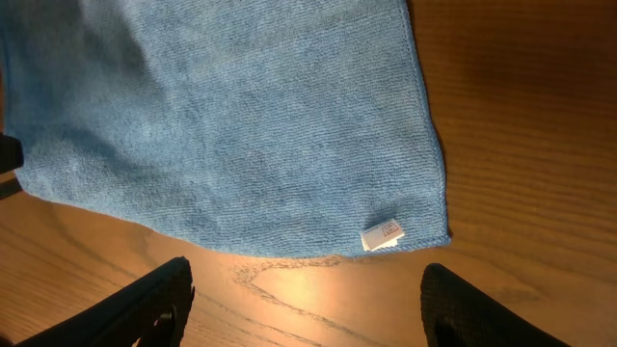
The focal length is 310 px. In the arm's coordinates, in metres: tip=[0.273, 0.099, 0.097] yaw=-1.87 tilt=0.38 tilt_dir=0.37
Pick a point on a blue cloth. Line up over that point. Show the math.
Blue cloth: pixel (219, 120)
Going straight down, the gripper lands at: (347, 204)
Offset right in the image ~ -0.089 m
Offset up in the image ~ 0.053 m
Image right, in the arm's axes = (cos(yaw), sin(yaw)) = (cos(-1.87), sin(-1.87)) = (-0.295, -0.956)
Image up, in the arm's axes = (-sin(yaw), cos(yaw)) = (0.956, -0.295)
Move = offset right * image right + offset up * image up = -0.089 * (-0.295, -0.956) + 0.053 * (0.956, -0.295) = (0.077, 0.069) m
Goal = tip + move = (0.273, 0.099) + (0.077, 0.069) = (0.350, 0.168) m
Length of the move = sqrt(0.077**2 + 0.069**2) = 0.103 m
Lined up already (within 0.02 m)? 0.103 >= 0.02, so no
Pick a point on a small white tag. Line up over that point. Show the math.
Small white tag: pixel (380, 237)
Going straight down, the gripper lands at: (347, 204)
Offset right in the image ~ 0.020 m
Offset up in the image ~ -0.019 m
Image right, in the arm's axes = (cos(yaw), sin(yaw)) = (cos(-1.87), sin(-1.87)) = (-0.295, -0.956)
Image up, in the arm's axes = (-sin(yaw), cos(yaw)) = (0.956, -0.295)
Move = offset right * image right + offset up * image up = 0.020 * (-0.295, -0.956) + (-0.019) * (0.956, -0.295) = (-0.024, -0.014) m
Goal = tip + move = (0.273, 0.099) + (-0.024, -0.014) = (0.249, 0.085) m
Length of the move = sqrt((-0.024)**2 + (-0.014)**2) = 0.028 m
Lined up already (within 0.02 m)? 0.028 >= 0.02, so no
